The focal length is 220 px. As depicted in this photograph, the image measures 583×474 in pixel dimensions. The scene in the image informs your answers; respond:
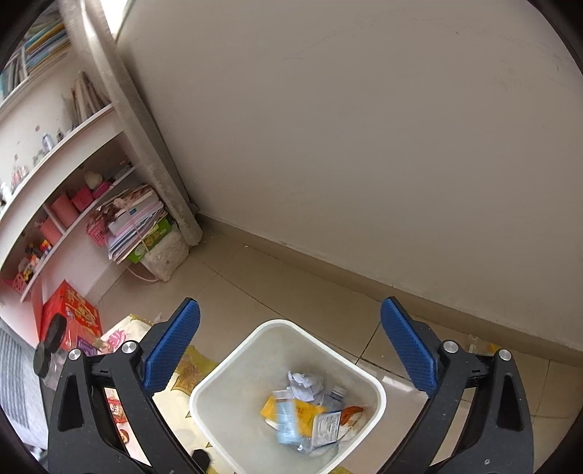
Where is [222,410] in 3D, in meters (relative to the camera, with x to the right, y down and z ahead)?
(-0.122, 0.299, 0.293)

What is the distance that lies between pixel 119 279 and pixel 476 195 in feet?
4.987

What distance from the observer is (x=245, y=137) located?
478 mm

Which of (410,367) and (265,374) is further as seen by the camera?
(265,374)

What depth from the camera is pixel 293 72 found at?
0.294 m

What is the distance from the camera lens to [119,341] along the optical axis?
1.208 ft

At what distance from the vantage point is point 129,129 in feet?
1.895

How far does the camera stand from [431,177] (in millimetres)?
282

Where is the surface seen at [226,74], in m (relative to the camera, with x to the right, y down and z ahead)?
(-0.137, -0.344, 0.366)

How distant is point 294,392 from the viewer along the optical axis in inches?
15.49

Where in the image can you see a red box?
(71,317)

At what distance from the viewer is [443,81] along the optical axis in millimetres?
177

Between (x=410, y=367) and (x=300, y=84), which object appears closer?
(x=410, y=367)

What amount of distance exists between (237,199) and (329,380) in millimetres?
585

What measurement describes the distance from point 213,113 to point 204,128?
85mm

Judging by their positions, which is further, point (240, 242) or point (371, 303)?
point (240, 242)

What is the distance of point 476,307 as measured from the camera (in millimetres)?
356

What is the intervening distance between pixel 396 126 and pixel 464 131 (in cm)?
10.1
